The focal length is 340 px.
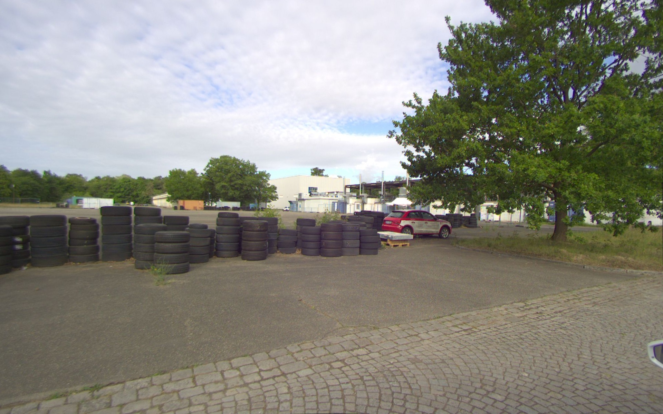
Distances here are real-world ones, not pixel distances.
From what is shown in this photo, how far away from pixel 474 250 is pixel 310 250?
260 inches

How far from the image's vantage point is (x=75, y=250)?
26.0 feet

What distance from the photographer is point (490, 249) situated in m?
12.5

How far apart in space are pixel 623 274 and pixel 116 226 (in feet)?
43.0

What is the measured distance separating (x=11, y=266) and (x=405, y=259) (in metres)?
9.43

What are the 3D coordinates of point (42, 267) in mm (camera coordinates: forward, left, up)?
(7447, 6390, -1218)

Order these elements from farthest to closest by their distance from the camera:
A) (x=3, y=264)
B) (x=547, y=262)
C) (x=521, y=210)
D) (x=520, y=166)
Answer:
(x=547, y=262)
(x=521, y=210)
(x=520, y=166)
(x=3, y=264)

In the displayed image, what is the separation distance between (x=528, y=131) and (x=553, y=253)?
3.93 meters

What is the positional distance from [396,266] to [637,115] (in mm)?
8007

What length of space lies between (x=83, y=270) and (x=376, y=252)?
829 cm

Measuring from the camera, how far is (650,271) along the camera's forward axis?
940 cm

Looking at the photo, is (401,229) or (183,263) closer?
(183,263)

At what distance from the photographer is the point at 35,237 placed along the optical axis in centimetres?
741

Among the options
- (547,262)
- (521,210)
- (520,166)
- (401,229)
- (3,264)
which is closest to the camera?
(3,264)

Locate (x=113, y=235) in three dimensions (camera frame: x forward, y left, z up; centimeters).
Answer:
(831, 540, -60)

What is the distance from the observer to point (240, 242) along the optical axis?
919cm

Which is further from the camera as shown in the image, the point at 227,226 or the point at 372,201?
the point at 372,201

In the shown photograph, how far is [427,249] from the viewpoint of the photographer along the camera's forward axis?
12.6 metres

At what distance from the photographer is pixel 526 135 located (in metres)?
10.5

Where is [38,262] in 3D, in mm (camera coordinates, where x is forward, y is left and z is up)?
(7493, 6508, -1111)

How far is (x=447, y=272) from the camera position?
8.26 meters

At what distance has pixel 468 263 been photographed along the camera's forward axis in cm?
968
